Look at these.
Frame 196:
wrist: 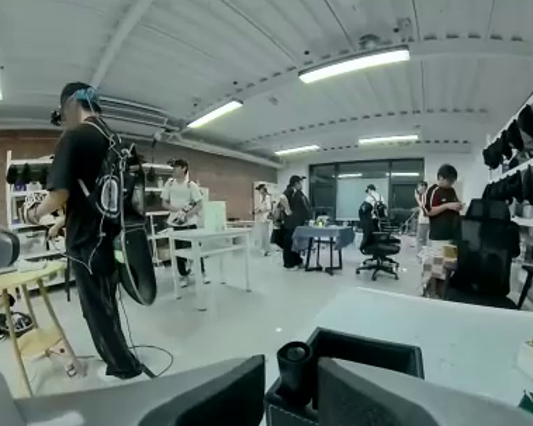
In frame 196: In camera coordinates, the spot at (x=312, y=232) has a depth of 9.9 feet.
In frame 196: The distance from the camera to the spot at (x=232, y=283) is 9.2 feet.
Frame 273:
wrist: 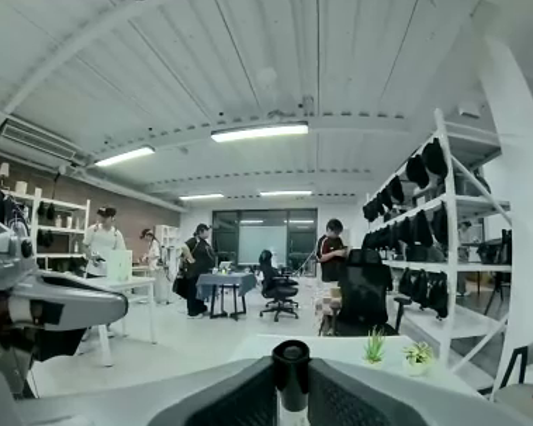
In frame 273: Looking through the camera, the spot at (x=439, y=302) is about 2.8 feet away.
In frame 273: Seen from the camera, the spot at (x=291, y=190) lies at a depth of 14.8 feet.
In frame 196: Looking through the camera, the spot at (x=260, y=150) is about 17.6 feet away.
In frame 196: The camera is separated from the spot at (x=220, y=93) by 10.5 feet.
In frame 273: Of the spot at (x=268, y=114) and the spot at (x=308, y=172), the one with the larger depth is the spot at (x=308, y=172).
